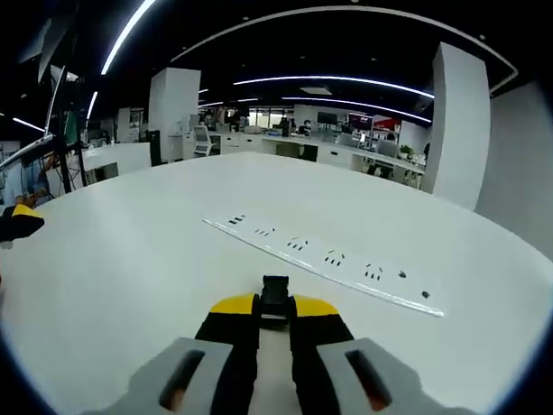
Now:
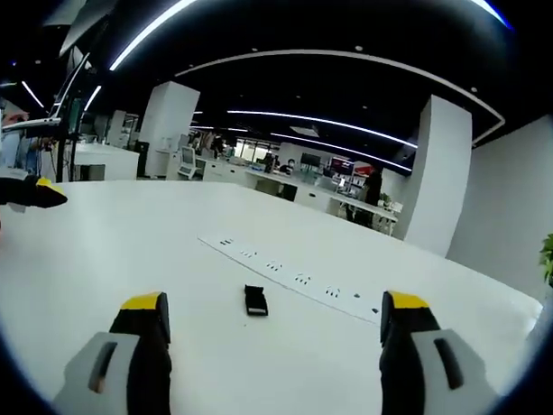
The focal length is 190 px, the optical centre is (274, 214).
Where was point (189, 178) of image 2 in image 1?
[207, 155]
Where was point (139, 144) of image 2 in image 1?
[150, 134]
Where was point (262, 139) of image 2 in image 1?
[275, 105]
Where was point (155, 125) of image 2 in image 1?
[162, 113]
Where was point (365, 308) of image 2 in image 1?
[413, 292]
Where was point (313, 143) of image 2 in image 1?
[327, 102]
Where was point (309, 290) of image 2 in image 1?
[344, 273]
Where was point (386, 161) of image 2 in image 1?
[405, 114]
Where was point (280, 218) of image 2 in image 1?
[301, 182]
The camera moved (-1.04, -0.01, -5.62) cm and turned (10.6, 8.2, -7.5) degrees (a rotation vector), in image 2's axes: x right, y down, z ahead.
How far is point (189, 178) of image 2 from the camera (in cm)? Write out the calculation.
Match in image 1: (207, 155)
Lens distortion: too large to triangulate
Depth ~ 296.3 cm
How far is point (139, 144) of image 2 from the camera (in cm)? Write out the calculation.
Match in image 1: (150, 134)
Lens distortion: too large to triangulate
Depth ~ 343.0 cm
